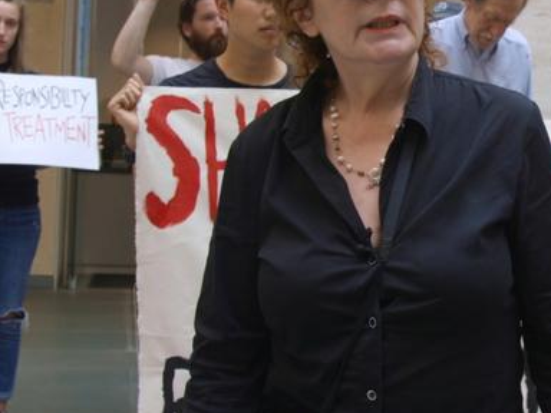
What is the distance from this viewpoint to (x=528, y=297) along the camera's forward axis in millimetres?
1935

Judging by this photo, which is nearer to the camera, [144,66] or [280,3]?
[280,3]

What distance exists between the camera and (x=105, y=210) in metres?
11.8

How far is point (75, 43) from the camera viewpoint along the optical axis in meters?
11.3

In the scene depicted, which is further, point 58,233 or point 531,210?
point 58,233

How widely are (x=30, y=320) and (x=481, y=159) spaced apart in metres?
7.90

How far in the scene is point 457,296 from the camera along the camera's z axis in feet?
6.02

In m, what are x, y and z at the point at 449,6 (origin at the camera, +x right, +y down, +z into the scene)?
(0.80, -0.92, 5.58)

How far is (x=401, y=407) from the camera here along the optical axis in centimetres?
186

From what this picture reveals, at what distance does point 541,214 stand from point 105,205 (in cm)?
1004

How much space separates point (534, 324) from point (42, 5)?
9640mm

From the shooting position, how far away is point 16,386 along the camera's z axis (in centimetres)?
707

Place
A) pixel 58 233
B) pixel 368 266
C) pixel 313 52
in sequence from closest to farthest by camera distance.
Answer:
pixel 368 266, pixel 313 52, pixel 58 233

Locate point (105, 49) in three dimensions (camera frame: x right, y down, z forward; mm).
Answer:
(-1598, -1479, 11619)

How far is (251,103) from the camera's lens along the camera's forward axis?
3.76m

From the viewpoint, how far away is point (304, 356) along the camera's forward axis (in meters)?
1.94

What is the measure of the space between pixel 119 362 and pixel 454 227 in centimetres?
621

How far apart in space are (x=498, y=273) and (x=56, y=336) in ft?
23.6

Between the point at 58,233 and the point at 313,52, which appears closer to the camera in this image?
the point at 313,52

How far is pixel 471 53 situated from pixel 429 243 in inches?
126

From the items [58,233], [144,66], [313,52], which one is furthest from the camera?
[58,233]

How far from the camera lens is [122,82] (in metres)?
11.8

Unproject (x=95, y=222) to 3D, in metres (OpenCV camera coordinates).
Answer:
(-1.70, 0.15, 11.74)
